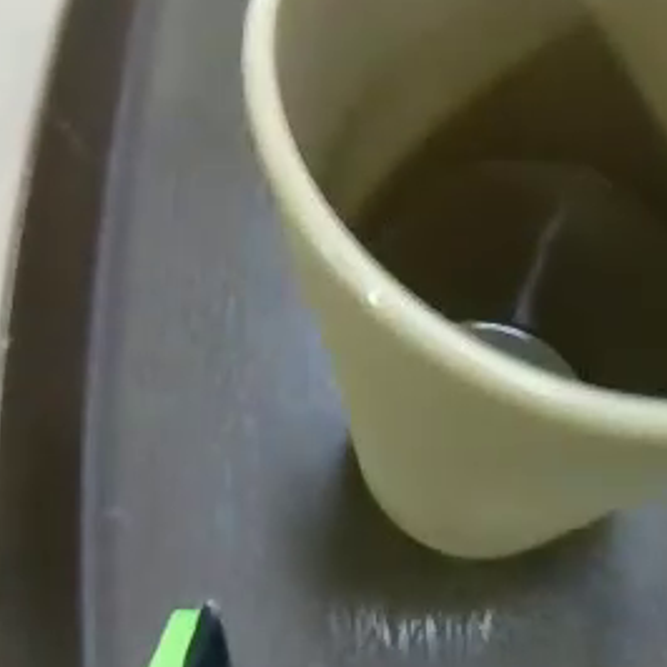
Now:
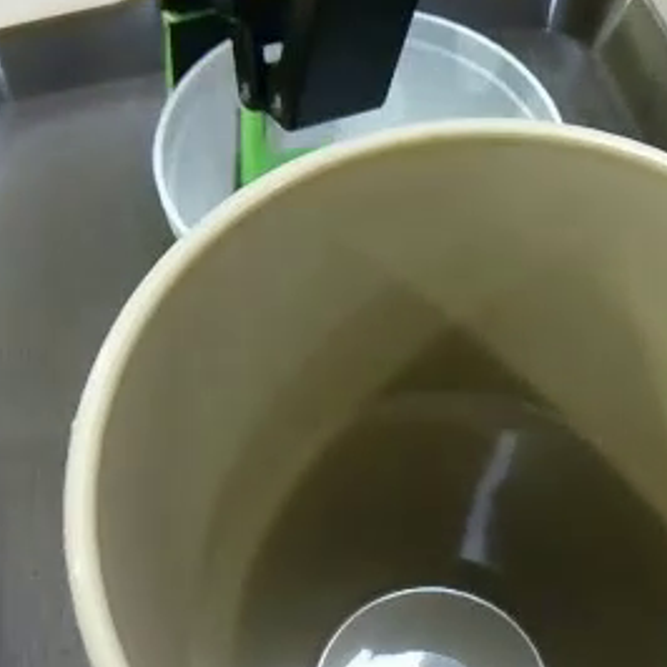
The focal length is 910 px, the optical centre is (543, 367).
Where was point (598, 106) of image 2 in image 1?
out of view
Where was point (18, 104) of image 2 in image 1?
out of view
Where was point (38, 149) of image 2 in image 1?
out of view
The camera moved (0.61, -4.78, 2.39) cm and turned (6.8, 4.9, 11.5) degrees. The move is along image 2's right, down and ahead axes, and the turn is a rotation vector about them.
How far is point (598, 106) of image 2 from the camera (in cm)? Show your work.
Match in image 1: out of view, so can't triangulate
Depth ≈ 34.3 cm
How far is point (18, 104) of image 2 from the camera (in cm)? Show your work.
Match in image 1: out of view, so can't triangulate
Depth ≈ 29.3 cm
